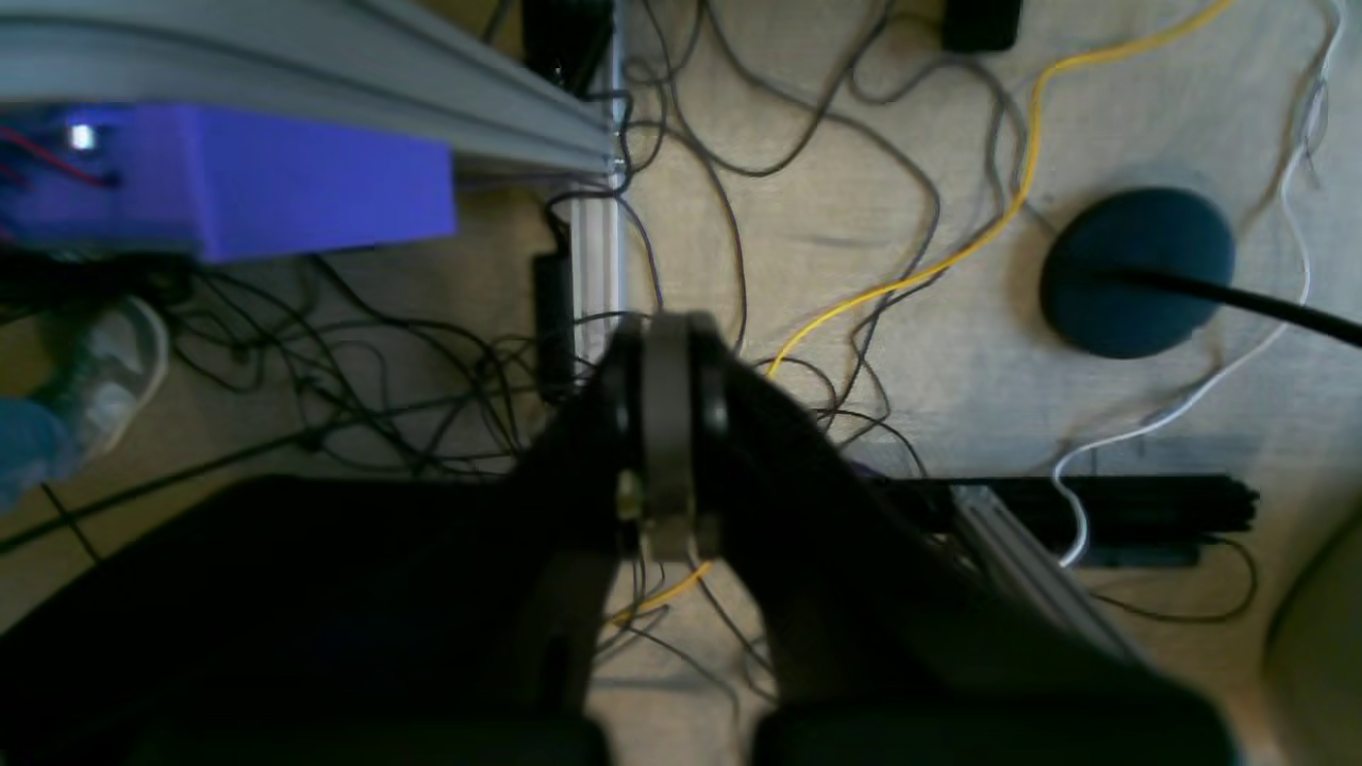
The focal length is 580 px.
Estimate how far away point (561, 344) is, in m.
0.751
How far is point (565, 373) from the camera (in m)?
0.766
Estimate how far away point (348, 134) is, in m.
0.187
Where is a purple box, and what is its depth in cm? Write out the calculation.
Position in the image: (243, 184)
Endpoints: (223, 261), (235, 110)
Apparent size = √((235 − 223)² + (261 − 110)²) = 151 px
Real size ≈ 3.8 cm
Distance from the camera = focal length × real size / apparent size = 580 × 3.8 / 151 = 14.6 cm
